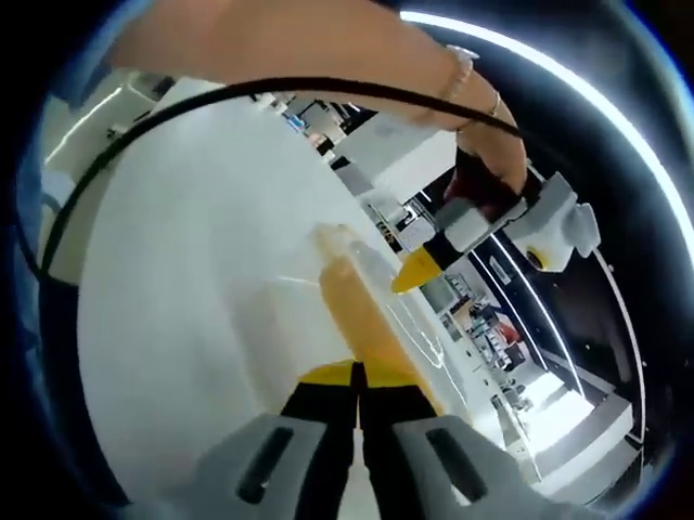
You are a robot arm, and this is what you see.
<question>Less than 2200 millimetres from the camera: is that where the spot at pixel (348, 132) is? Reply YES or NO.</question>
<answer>NO.</answer>
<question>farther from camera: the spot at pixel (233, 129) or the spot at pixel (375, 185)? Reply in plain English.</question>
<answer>Out of the spot at pixel (233, 129) and the spot at pixel (375, 185), the one further from the camera is the spot at pixel (375, 185).</answer>
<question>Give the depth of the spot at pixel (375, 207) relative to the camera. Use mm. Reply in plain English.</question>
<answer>Relative to the camera, the spot at pixel (375, 207) sits at a depth of 3035 millimetres.</answer>
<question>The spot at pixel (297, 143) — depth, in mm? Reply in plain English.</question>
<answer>The depth of the spot at pixel (297, 143) is 1010 millimetres.</answer>
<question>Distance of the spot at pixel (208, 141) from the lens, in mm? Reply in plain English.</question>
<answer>The picture puts the spot at pixel (208, 141) at a depth of 259 millimetres.</answer>
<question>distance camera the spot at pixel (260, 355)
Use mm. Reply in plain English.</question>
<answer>In this image, the depth of the spot at pixel (260, 355) is roughly 142 millimetres.</answer>
